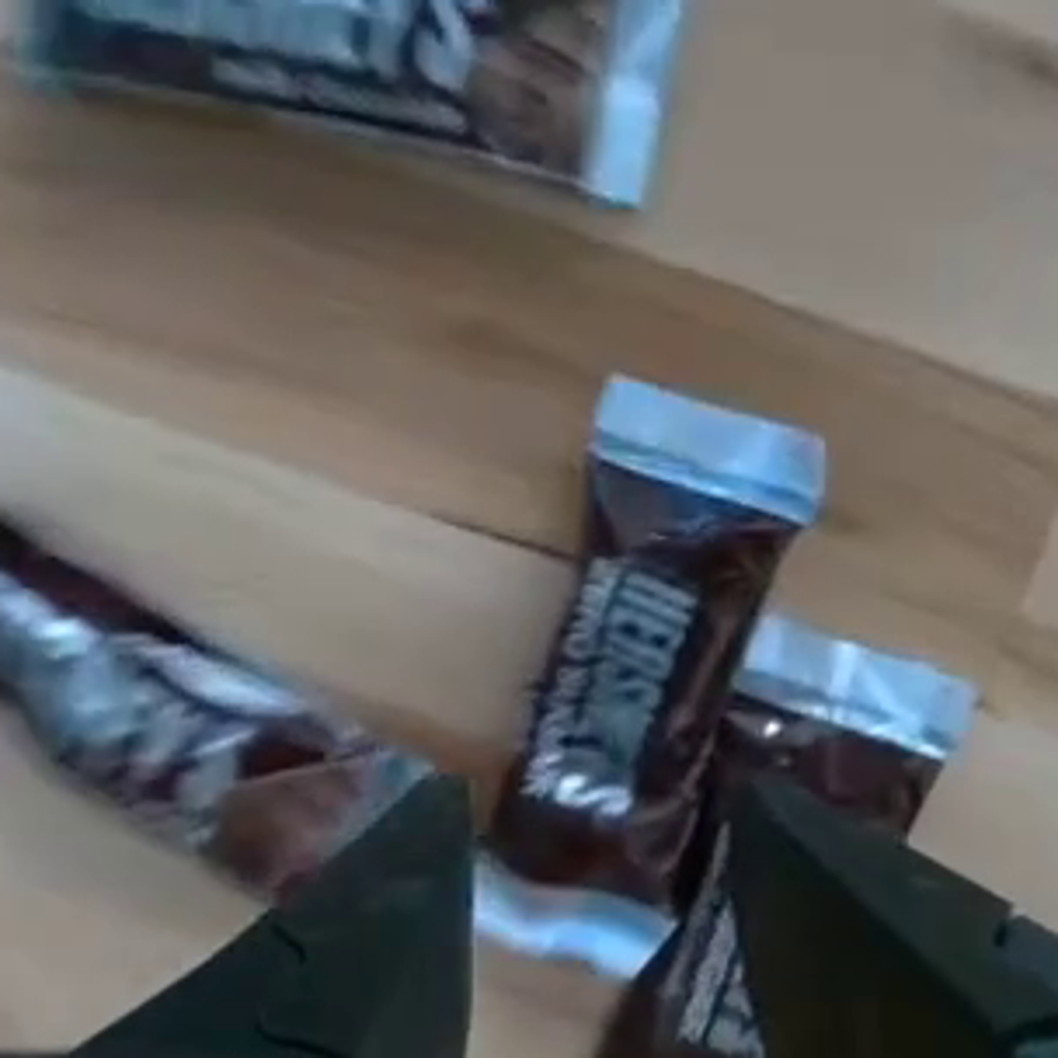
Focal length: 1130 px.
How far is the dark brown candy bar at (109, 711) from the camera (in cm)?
15.0
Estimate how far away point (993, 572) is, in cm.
15.6
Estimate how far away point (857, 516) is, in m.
0.157
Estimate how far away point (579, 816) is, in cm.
15.1
